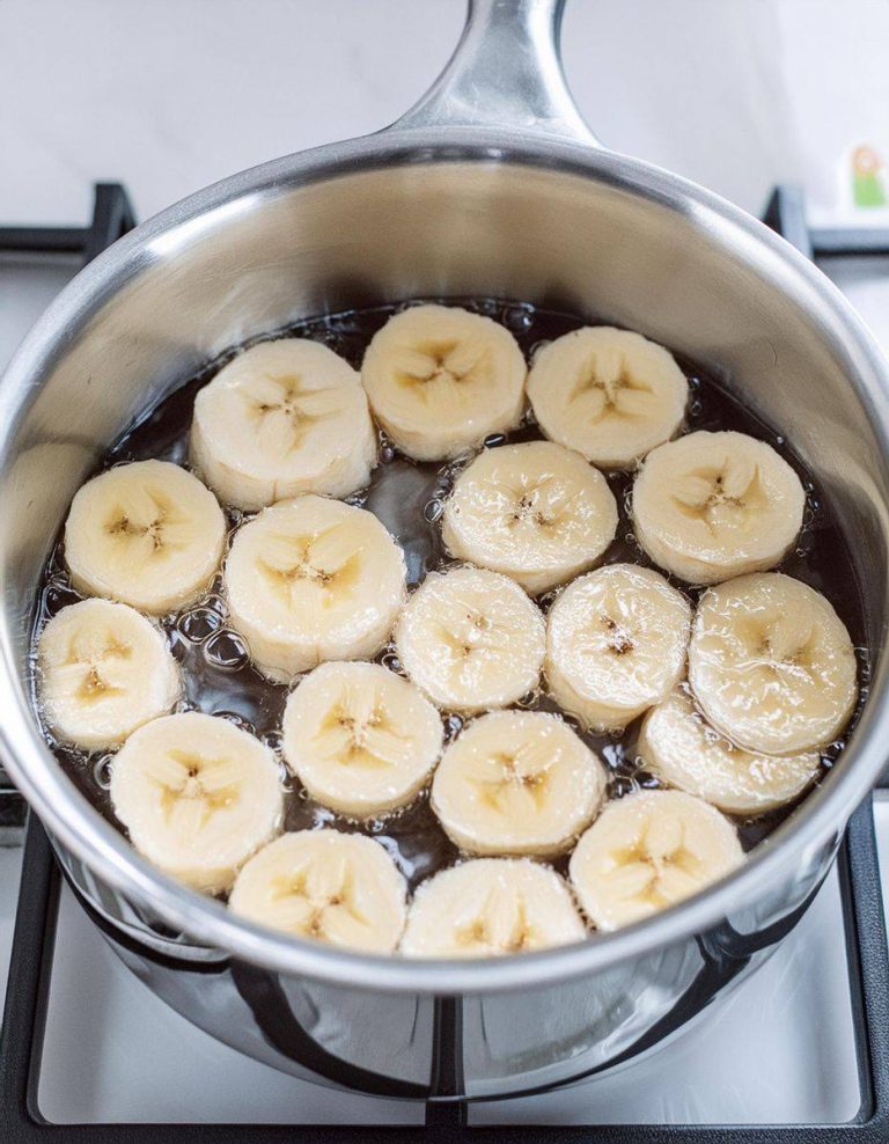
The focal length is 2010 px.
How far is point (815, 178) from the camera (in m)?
0.435
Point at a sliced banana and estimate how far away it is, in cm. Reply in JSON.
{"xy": [314, 584], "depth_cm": 35.7}
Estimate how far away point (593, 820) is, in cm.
33.8
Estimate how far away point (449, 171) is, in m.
0.363
